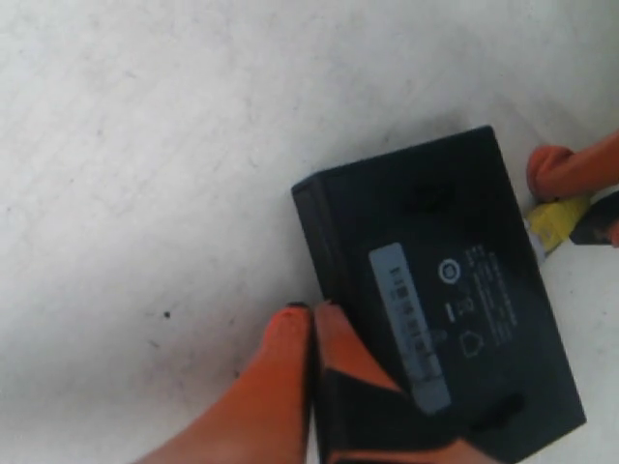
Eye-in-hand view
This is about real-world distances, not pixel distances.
> For the log: distance between pixel [428, 152] and pixel [356, 245]?
approximately 1.2 inches
> how far is it pixel [513, 36] to pixel [413, 31]
approximately 1.5 inches
> closest to cam between pixel [480, 47] and pixel [116, 80]?
pixel [116, 80]
> Which lies at the greater depth: pixel [356, 245] or pixel [513, 36]?
pixel [513, 36]
> Distance of pixel [428, 152] from the lens?
approximately 4.7 inches
> How far off is pixel [303, 62] from whoever took this picture?
approximately 5.3 inches
